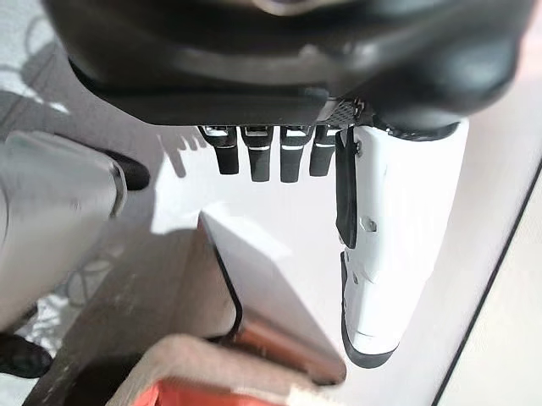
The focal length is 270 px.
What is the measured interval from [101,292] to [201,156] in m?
0.35

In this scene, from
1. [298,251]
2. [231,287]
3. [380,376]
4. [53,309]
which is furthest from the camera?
[380,376]

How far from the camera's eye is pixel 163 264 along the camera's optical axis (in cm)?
61.3

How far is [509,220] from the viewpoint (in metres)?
1.45

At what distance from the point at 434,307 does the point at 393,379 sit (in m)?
0.36

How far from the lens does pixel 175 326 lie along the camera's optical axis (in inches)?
25.89

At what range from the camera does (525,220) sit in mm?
1420

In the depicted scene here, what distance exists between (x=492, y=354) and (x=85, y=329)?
168.2 cm

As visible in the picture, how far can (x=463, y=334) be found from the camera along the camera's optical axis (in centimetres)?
142.9

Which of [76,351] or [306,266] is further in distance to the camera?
[306,266]

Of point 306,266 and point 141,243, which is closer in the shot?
point 141,243

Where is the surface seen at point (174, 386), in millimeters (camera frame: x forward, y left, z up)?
(287, 109, -200)

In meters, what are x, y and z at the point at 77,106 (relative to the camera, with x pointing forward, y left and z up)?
(0.489, 0.358, 0.162)

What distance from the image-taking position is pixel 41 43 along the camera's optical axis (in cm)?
45.0

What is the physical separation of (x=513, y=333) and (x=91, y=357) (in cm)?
169.0

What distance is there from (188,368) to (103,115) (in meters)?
0.47

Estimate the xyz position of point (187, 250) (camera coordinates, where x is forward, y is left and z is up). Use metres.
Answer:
(0.634, 0.209, -0.123)

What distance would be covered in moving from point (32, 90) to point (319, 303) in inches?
33.80

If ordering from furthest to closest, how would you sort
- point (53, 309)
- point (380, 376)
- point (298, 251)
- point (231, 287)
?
1. point (380, 376)
2. point (298, 251)
3. point (53, 309)
4. point (231, 287)

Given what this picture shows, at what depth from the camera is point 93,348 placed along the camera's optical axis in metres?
0.57

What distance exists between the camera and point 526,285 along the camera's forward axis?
1314mm

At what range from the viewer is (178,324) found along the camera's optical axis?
659mm
